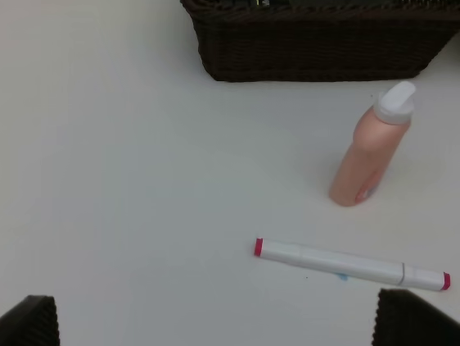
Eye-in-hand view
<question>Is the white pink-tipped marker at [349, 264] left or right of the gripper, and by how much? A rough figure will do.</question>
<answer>5 in to the right</answer>
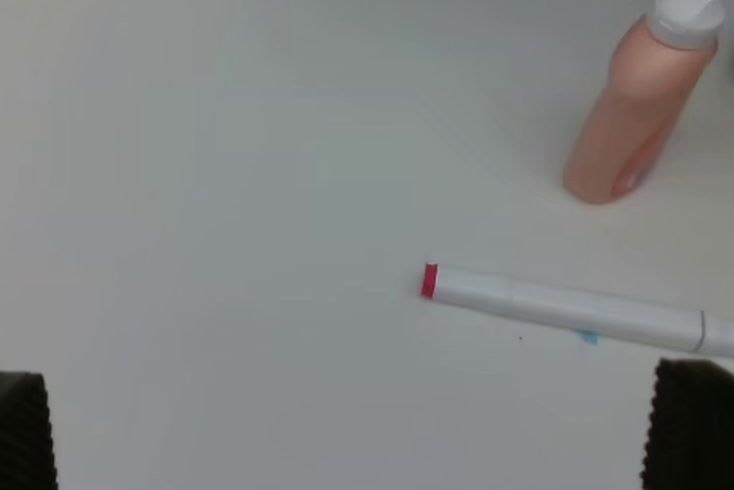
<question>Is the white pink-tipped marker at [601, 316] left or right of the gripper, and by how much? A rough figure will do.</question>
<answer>5 in to the right</answer>
